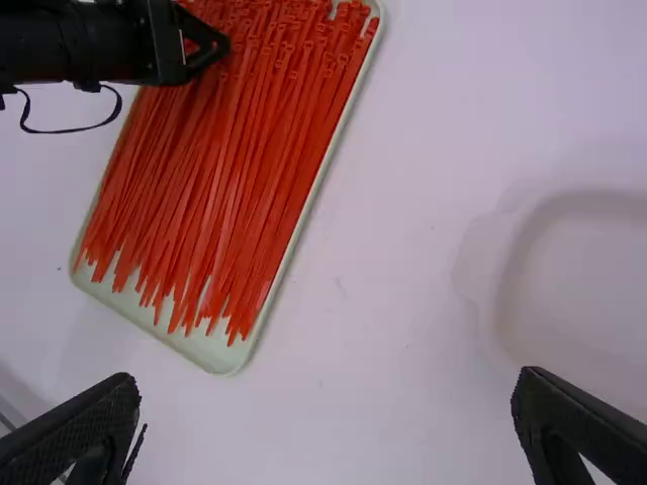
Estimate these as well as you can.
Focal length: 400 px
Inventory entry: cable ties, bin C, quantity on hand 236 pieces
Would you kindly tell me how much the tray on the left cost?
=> Can't tell from the photo
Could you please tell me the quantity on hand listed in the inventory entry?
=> The quantity on hand is listed as 236 pieces.
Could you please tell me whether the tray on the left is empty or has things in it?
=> It has things in it
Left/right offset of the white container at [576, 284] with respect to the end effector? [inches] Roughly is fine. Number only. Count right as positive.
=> 7
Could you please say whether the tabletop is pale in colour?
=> Yes, the tabletop is pale.
